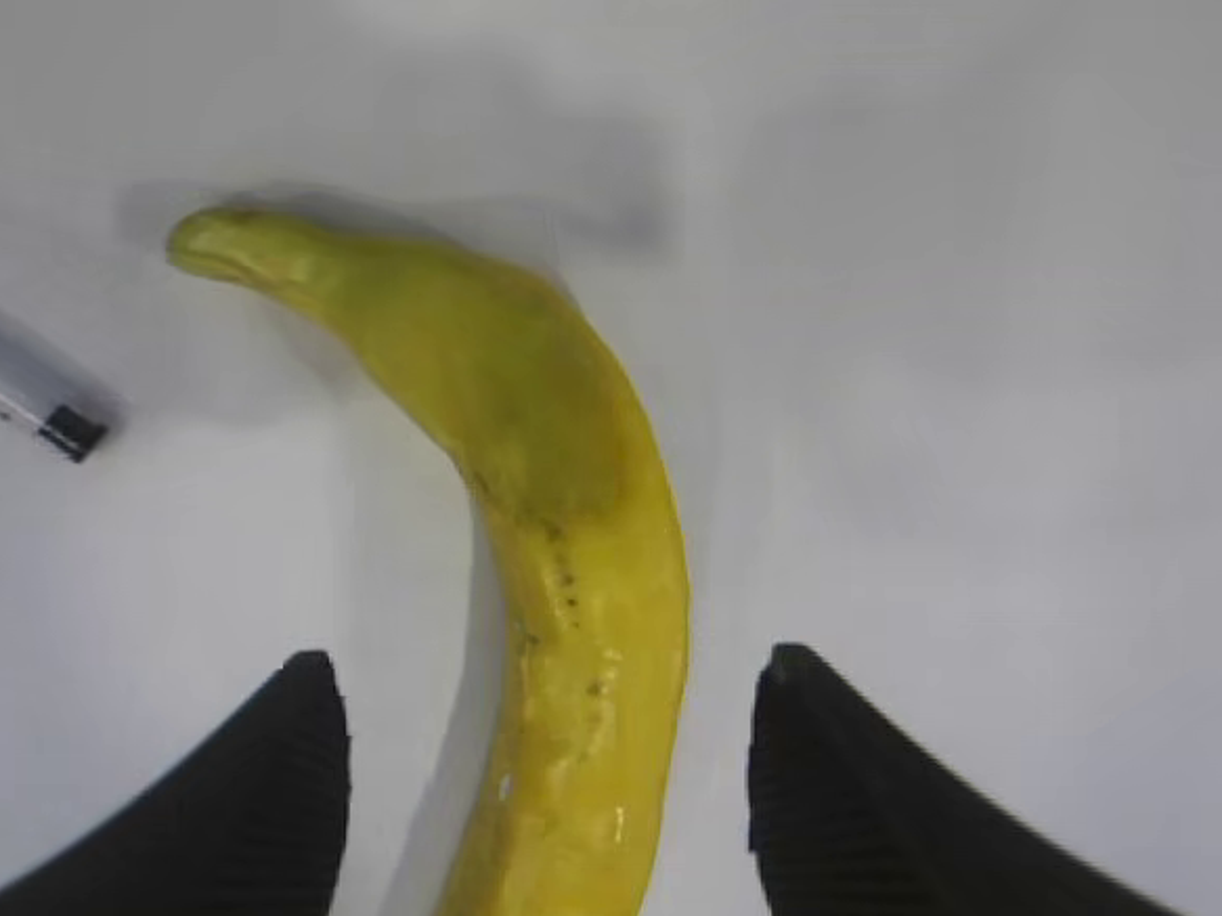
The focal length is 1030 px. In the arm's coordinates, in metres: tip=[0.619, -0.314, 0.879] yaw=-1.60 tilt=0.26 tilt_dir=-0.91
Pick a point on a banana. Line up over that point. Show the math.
Banana: at (573, 566)
Where the gripper would land: (471, 521)
Error right in the picture ≈ 0.015 m
Error up in the picture ≈ -0.004 m
Picture right, in the arm's axes = (cos(yaw), sin(yaw)) = (cos(-1.60), sin(-1.60)) = (-0.029, -1.000)
Picture up, in the arm's axes = (-sin(yaw), cos(yaw)) = (1.000, -0.029)
Move = error right * picture right + error up * picture up = 0.015 * (-0.029, -1.000) + (-0.004) * (1.000, -0.029) = (-0.004, -0.015) m
Target = tip + move = (0.619, -0.314) + (-0.004, -0.015) = (0.615, -0.329) m
Length of the move = sqrt((-0.004)^2 + (-0.015)^2) = 0.016 m
Lined up before the move (within 0.02 m)? 0.016 < 0.02, so yes
